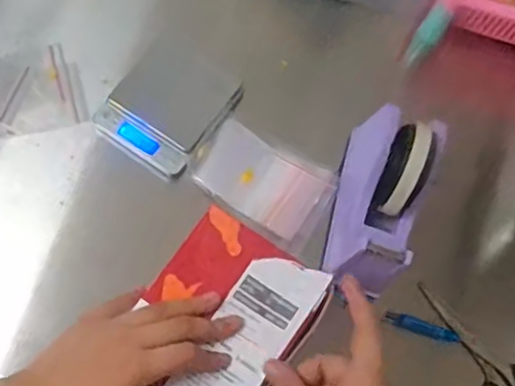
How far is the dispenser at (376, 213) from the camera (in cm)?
54.1
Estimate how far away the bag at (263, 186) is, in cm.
59.7
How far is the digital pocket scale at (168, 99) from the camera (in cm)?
62.3
